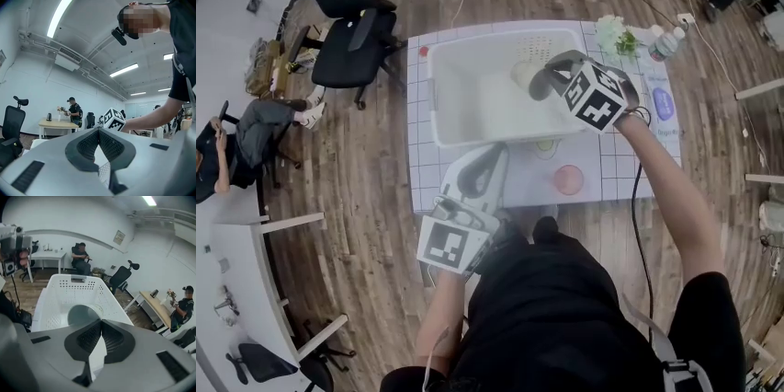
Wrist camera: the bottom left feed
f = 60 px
Now determine: the point at (x=53, y=309) or the basket near (x=55, y=299), which is farther from the camera? Reply in plain English. -> The basket near (x=55, y=299) lies farther out.
I'm trying to figure out if the point at (x=71, y=257) or the point at (x=114, y=266) is closer to the camera. Which? Reply in plain English. -> The point at (x=71, y=257) is closer.
Would you say the point at (x=140, y=254) is behind the point at (x=121, y=261), depth-wise, from the camera's view? Write 1 for yes and 0 for no. -> 0
What depth would a depth sensor at the camera report for the point at (x=108, y=240)? Reply in plain English. -> Close to 6ft.
How far is the basket near (x=55, y=299) from the point at (x=114, y=266)? Reply in plain English. -> Around 10ft.
Now find how far the point at (x=121, y=261) is from the point at (x=108, y=240). Reply in plain English. -> The distance is about 4ft.
